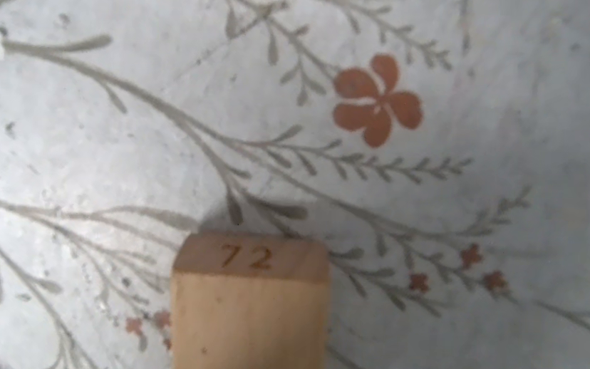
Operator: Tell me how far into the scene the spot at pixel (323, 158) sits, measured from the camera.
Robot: Close to 0.084 m.
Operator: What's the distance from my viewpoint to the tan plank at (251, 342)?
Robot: About 0.076 m.
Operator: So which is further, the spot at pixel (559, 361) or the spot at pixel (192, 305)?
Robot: That would be the spot at pixel (559, 361).
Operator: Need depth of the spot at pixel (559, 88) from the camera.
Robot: Roughly 0.081 m from the viewpoint.
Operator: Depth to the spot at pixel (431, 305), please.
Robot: Roughly 0.092 m.
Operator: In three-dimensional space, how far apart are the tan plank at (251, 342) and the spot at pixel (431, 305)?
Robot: I'd say 0.036 m.
